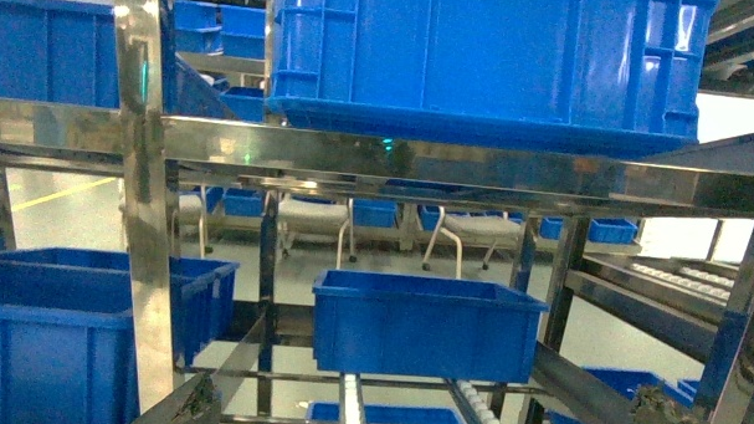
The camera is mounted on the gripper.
the blue tray located at (584, 65) distance (gripper tips) (inches): 18
